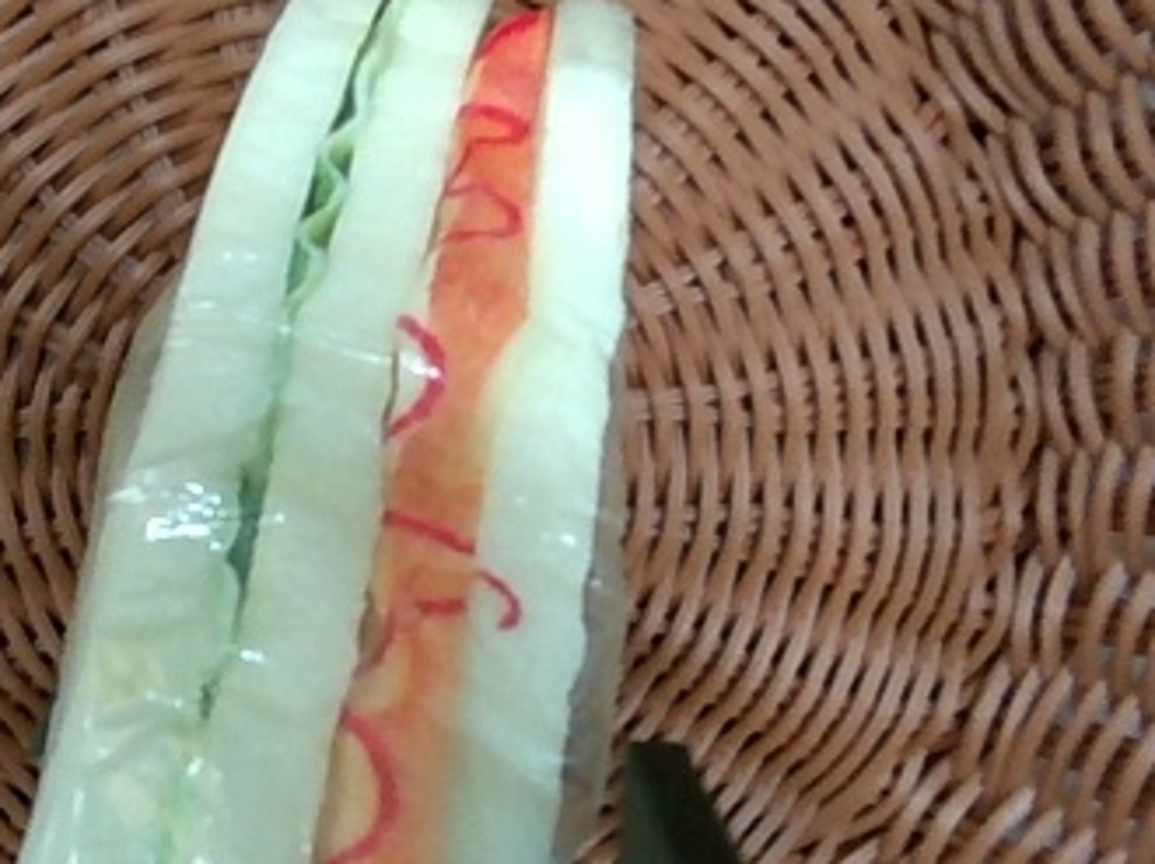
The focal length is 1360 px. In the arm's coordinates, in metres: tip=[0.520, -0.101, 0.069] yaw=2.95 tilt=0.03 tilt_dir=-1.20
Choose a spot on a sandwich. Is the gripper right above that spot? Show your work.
Sandwich: pixel (355, 610)
Spot straight below the gripper: (279, 781)
Gap right in the image ≈ 0.010 m
Gap up in the image ≈ 0.031 m
Image right, in the arm's axes = (cos(yaw), sin(yaw)) = (cos(2.95), sin(2.95)) = (-0.982, 0.190)
Image up, in the arm's axes = (-sin(yaw), cos(yaw)) = (-0.190, -0.982)
Move = gap right × image right + gap up × image up = 0.010 × (-0.982, 0.190) + 0.031 × (-0.190, -0.982) = (-0.016, -0.029) m
New position = tip + move = (0.520, -0.101) + (-0.016, -0.029) = (0.504, -0.130) m
Length of the move = √((-0.016)² + (-0.029)²) = 0.033 m
Lined up (within 0.02 m)? 0.033 ≥ 0.02, so no
